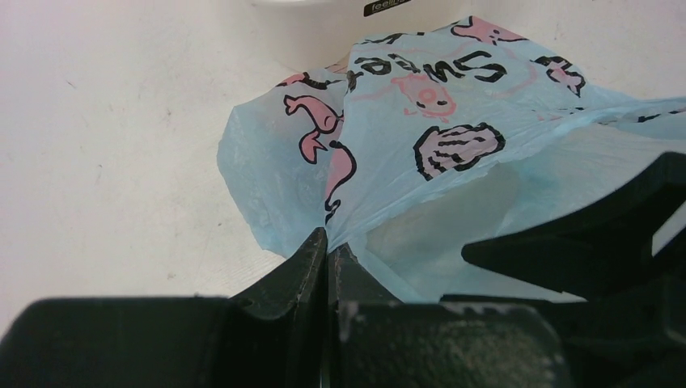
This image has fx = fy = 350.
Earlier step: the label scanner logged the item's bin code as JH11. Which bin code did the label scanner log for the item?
The label scanner logged the bin code JH11.
Distance of the table @ (x=105, y=145) from the lens?
Approx. 39.3 centimeters.
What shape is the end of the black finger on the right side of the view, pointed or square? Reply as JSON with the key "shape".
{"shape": "pointed"}
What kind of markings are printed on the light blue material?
It has pink cartoon-like drawings and black lettering printed on it.
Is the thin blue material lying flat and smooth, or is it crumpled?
Crumpled
Assess if pixel (x=378, y=138) is at a larger distance from the camera than pixel (x=116, y=139). Answer yes or no.
No.
